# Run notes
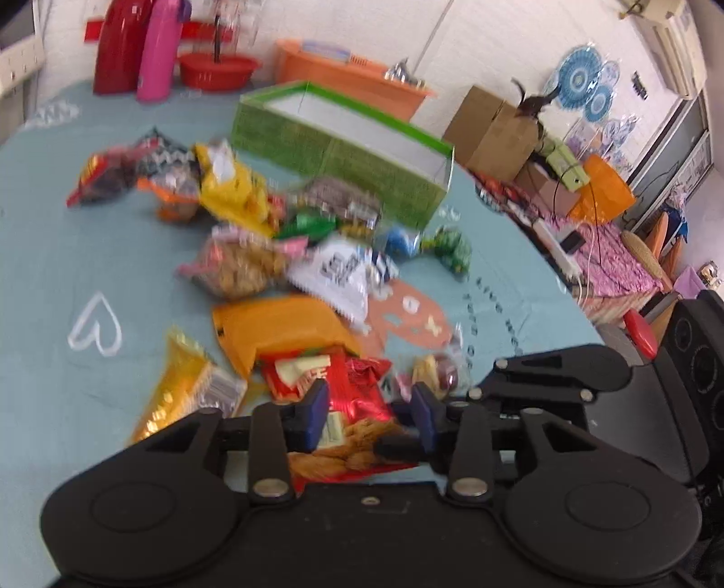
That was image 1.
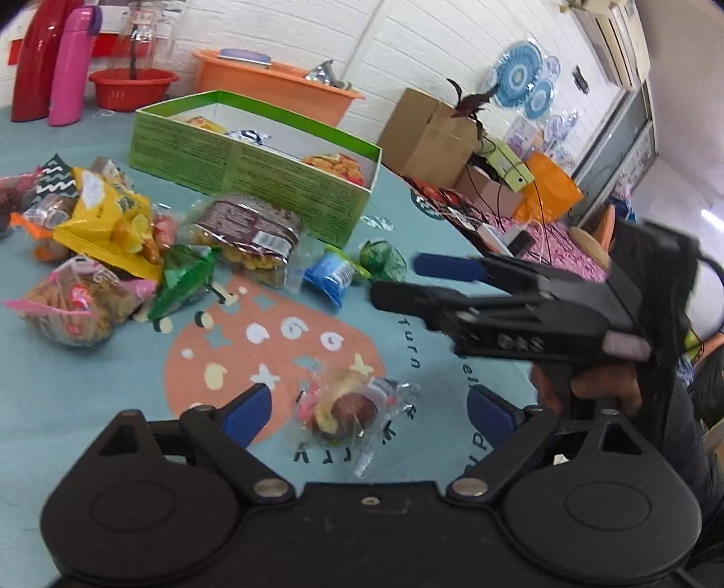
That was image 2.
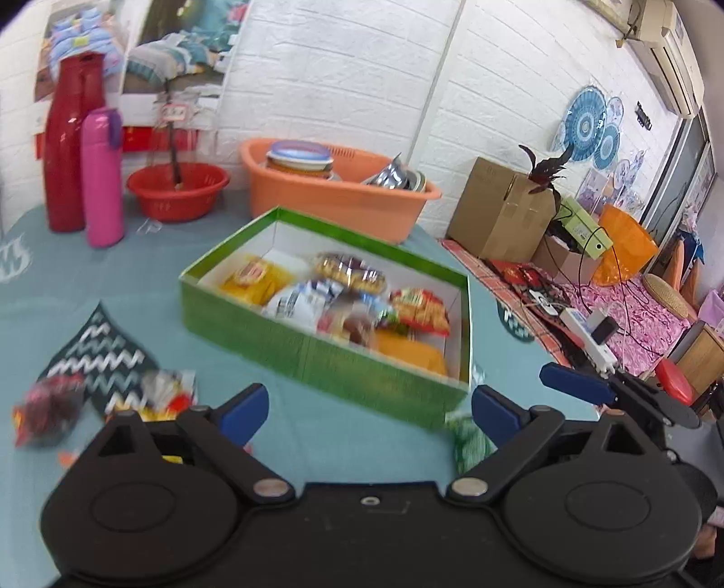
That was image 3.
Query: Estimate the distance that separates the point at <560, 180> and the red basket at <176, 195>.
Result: 119.5 centimeters
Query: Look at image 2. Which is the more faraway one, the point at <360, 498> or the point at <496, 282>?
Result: The point at <496, 282>
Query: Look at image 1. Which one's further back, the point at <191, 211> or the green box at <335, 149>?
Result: The green box at <335, 149>
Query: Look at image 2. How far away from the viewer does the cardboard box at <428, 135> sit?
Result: 83.8 centimeters
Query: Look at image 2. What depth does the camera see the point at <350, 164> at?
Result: 40.0 centimeters
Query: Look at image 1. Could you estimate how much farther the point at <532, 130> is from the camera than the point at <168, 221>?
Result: 58.8 centimeters
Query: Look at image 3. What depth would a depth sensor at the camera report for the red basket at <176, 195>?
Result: 41.3 centimeters
